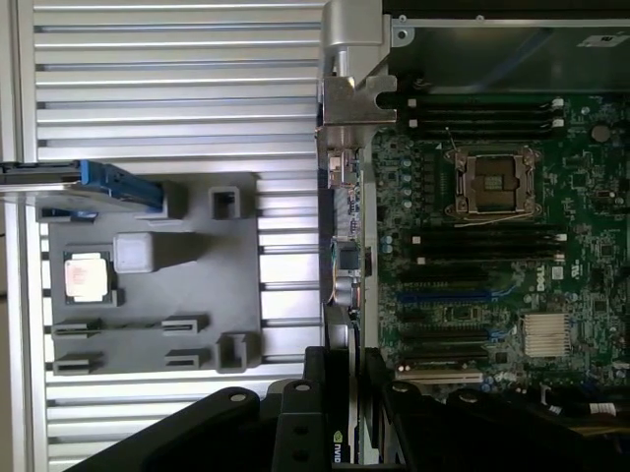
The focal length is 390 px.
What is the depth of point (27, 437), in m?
0.41
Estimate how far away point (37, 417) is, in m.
0.41
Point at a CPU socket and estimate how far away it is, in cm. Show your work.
Pixel: (493, 177)
Opposite edges: (456, 183), (534, 183)
Size in pixels = 534 - 456 = 78 px
True size ≈ 8.2 cm
Distance from the camera = focal length * true size / size in pixels = 390 * 8.2 / 78 = 41.0 cm
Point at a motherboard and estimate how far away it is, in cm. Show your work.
Pixel: (504, 206)
Opposite edges: (498, 96), (507, 387)
Size in pixels = sqrt((507 - 498)^2 + (387 - 96)^2) = 291 px
True size ≈ 30.1 cm
Distance from the camera = focal length * true size / size in pixels = 390 * 30.1 / 291 = 40.3 cm
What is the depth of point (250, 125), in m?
0.41
